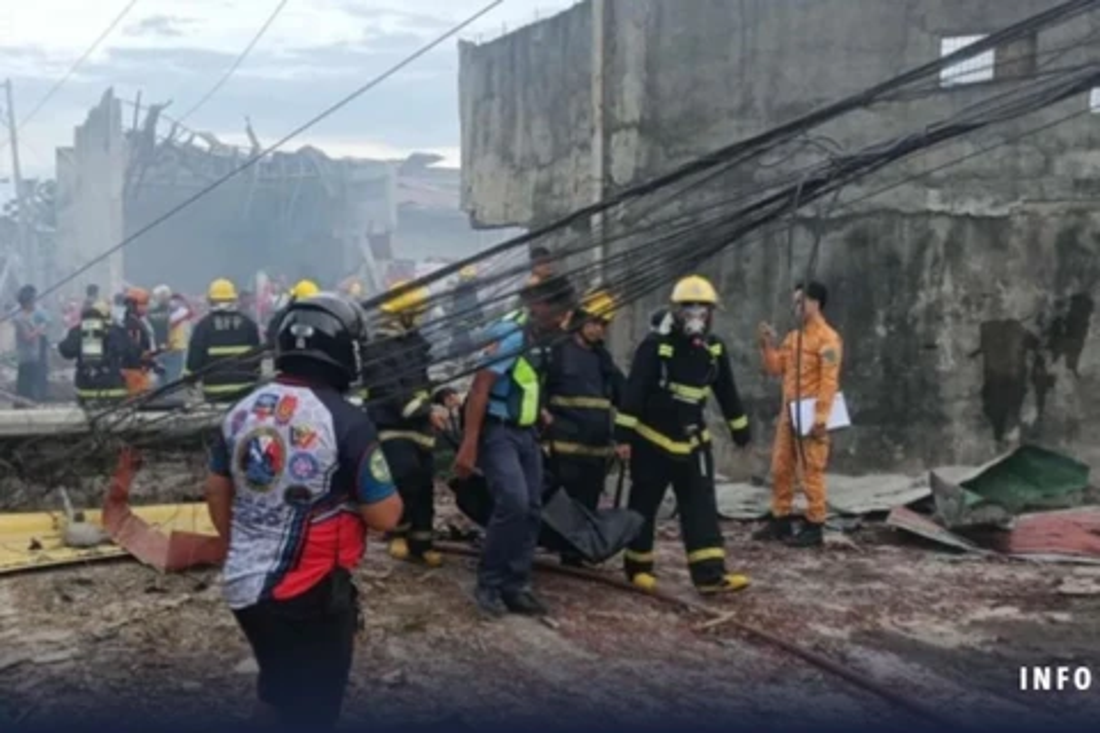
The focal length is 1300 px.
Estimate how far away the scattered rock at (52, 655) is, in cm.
576.6
